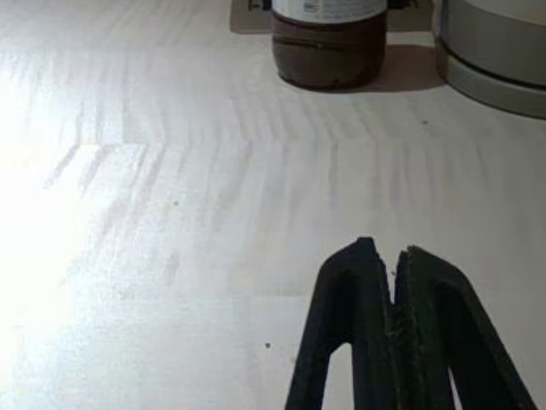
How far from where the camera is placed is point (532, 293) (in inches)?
13.33

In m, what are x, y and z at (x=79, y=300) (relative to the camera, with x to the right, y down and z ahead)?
(-0.074, 0.037, 0.343)

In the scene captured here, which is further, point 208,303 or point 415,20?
point 415,20

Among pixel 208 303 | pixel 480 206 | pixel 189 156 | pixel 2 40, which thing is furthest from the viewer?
pixel 2 40

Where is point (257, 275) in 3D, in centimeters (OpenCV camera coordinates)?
(-0.6, 2.9, 35.4)

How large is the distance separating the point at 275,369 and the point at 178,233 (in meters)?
0.095

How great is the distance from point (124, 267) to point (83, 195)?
64 millimetres

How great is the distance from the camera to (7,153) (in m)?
0.448

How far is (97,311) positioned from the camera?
0.336 metres

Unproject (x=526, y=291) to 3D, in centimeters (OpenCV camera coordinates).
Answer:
(9.8, 3.4, 33.9)

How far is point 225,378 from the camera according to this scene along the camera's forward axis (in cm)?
30.2

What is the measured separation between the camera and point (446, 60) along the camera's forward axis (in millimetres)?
502

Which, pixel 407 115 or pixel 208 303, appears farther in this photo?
pixel 407 115

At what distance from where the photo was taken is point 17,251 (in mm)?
373

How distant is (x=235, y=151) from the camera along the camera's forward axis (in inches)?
17.39

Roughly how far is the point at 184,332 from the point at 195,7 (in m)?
0.343

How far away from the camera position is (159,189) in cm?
41.2

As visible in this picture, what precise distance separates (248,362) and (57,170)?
168 mm

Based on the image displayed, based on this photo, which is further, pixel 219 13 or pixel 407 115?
pixel 219 13

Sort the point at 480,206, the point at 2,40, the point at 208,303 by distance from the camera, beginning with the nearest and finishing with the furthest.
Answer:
the point at 208,303 < the point at 480,206 < the point at 2,40

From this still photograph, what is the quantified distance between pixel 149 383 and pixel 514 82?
26.3cm

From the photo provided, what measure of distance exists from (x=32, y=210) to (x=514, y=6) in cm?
25.1

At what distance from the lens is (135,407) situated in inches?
11.48
